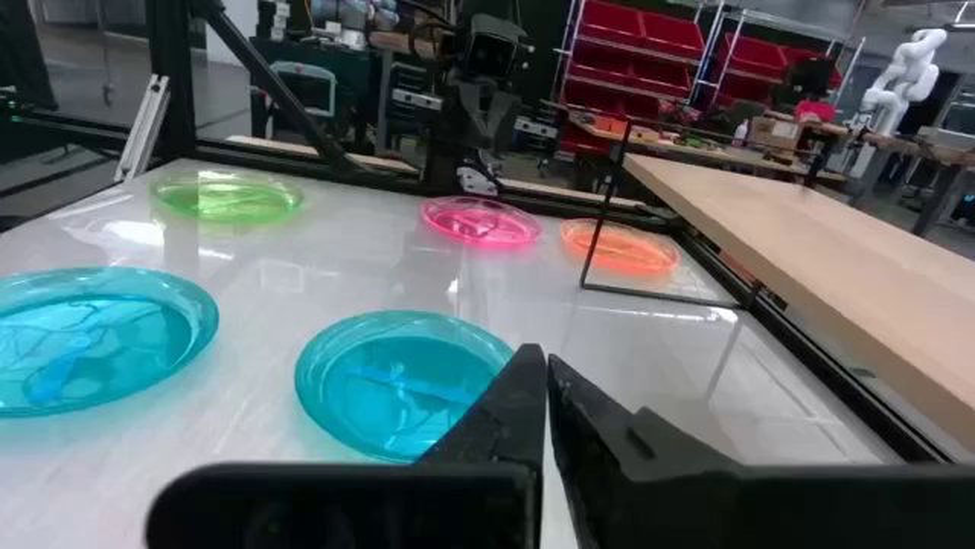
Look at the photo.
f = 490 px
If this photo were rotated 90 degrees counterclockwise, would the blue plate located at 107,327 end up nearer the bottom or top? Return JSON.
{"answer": "bottom"}
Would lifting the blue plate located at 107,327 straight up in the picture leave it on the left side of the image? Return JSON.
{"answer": "yes"}
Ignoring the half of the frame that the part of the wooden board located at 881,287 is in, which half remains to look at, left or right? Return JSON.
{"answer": "left"}
